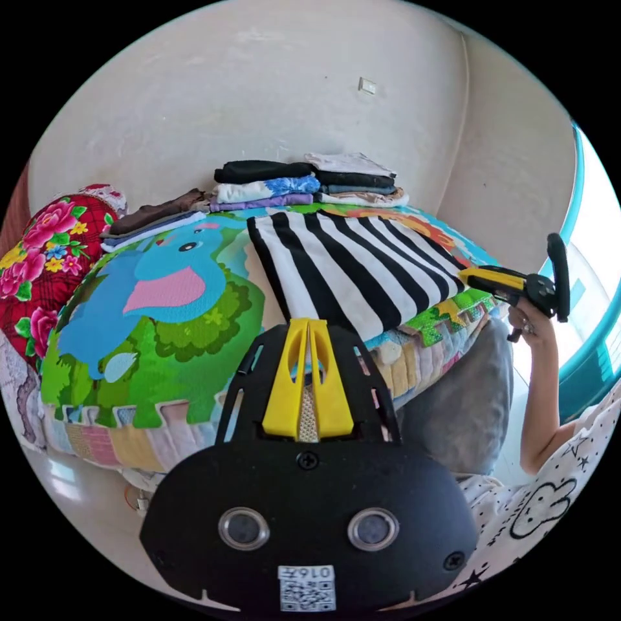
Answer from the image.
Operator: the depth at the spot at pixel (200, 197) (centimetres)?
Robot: 57.5 cm
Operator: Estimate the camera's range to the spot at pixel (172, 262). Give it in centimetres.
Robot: 36.4 cm
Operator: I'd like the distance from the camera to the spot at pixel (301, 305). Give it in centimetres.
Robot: 25.8 cm
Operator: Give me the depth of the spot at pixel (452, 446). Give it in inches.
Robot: 11.8 in
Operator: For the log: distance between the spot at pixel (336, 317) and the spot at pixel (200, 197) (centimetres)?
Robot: 77.6 cm
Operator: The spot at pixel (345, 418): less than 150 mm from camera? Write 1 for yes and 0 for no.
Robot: 1
